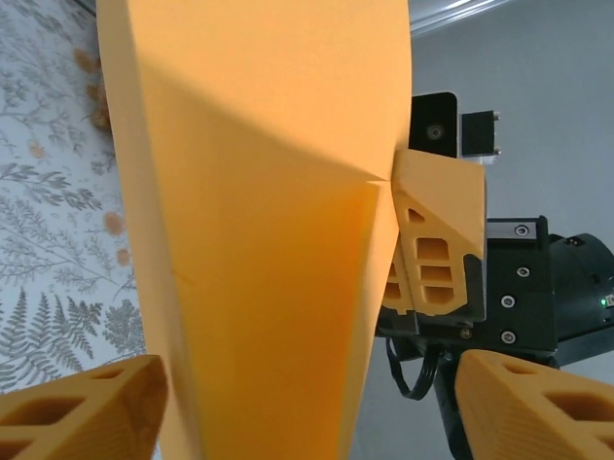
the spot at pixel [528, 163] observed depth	67.3 cm.
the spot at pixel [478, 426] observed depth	8.1 cm.
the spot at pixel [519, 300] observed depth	15.7 cm.
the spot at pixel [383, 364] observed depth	70.0 cm.
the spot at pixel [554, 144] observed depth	66.2 cm.
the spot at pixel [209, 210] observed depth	6.9 cm.
